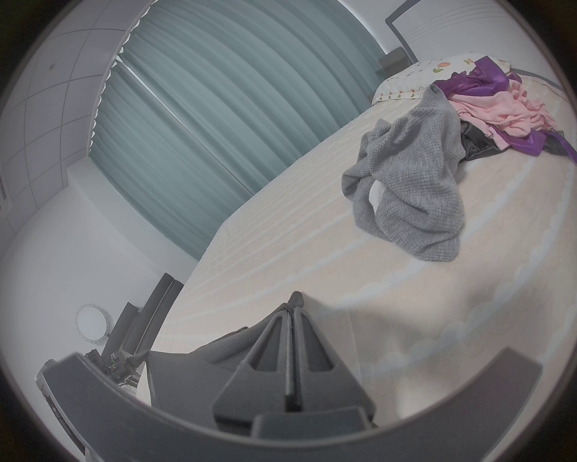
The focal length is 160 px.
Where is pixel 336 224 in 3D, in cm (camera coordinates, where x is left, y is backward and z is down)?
(-8.6, -27.0, -1.2)

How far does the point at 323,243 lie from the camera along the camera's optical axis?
25.9cm

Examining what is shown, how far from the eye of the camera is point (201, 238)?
2010 mm

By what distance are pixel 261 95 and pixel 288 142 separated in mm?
460

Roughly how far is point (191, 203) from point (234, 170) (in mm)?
738

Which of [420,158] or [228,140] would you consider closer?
[420,158]

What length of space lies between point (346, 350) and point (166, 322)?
949 millimetres

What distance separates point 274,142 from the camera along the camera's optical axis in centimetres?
122.5

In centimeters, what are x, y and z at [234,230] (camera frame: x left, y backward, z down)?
(29.5, -83.1, -0.2)

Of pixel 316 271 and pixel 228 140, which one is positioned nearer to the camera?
pixel 316 271

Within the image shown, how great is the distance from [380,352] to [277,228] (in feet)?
1.208

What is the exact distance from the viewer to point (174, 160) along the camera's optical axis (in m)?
1.325

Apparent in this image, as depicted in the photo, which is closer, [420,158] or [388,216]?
[420,158]

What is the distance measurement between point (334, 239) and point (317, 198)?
17.5 centimetres

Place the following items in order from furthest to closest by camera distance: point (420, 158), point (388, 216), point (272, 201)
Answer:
point (272, 201) > point (388, 216) > point (420, 158)

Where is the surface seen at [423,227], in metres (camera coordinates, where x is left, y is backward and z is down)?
(-0.115, -0.106, -0.003)

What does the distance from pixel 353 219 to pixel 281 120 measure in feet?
4.104

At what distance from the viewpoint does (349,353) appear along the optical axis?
0.122 meters

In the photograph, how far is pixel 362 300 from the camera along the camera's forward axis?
0.151 metres

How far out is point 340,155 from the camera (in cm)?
49.7

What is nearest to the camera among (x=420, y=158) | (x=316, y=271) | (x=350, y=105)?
(x=420, y=158)

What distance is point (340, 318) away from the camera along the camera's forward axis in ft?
0.510

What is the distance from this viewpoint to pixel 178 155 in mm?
1292
